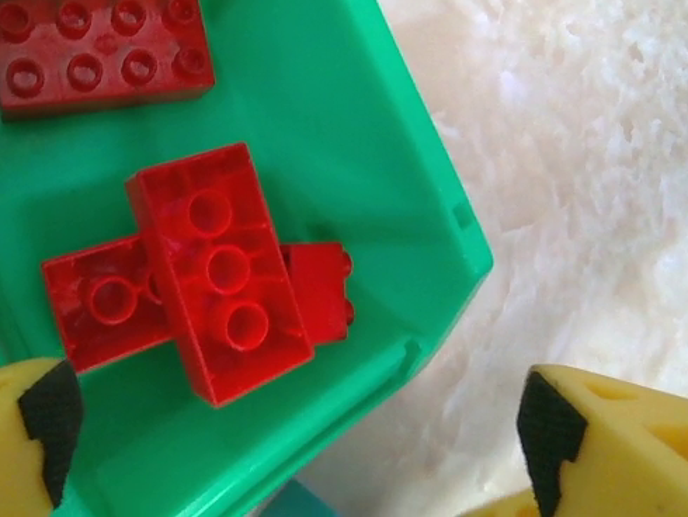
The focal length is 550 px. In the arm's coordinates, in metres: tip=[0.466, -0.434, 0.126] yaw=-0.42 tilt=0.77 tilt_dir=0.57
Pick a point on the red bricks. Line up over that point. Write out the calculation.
Red bricks: at (222, 274)
Spot straight below the gripper: (191, 349)
Error right in the image ≈ 0.008 m
Error up in the image ≈ 0.020 m
Image right, in the arm's axes = (cos(yaw), sin(yaw)) = (cos(-0.42), sin(-0.42)) = (0.913, -0.408)
Image up, in the arm's axes = (-sin(yaw), cos(yaw)) = (0.408, 0.913)
Move = error right * image right + error up * image up = 0.008 * (0.913, -0.408) + 0.020 * (0.408, 0.913) = (0.015, 0.015) m
Goal = tip + move = (0.466, -0.434) + (0.015, 0.015) = (0.481, -0.419) m
Length of the move = sqrt(0.015^2 + 0.015^2) = 0.021 m
Lined up before moving (within 0.02 m)? 0.021 >= 0.02, so no
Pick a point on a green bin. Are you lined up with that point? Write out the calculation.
Green bin: at (416, 169)
Spot straight below the gripper: (191, 349)
Error right in the image ≈ 0.049 m
Error up in the image ≈ 0.047 m
Image right, in the arm's axes = (cos(yaw), sin(yaw)) = (cos(-0.42), sin(-0.42)) = (0.913, -0.408)
Image up, in the arm's axes = (-sin(yaw), cos(yaw)) = (0.408, 0.913)
Move = error right * image right + error up * image up = 0.049 * (0.913, -0.408) + 0.047 * (0.408, 0.913) = (0.064, 0.023) m
Goal = tip + move = (0.466, -0.434) + (0.064, 0.023) = (0.530, -0.411) m
Length of the move = sqrt(0.064^2 + 0.023^2) = 0.068 m
Lined up (within 0.02 m)? 0.068 >= 0.02, so no
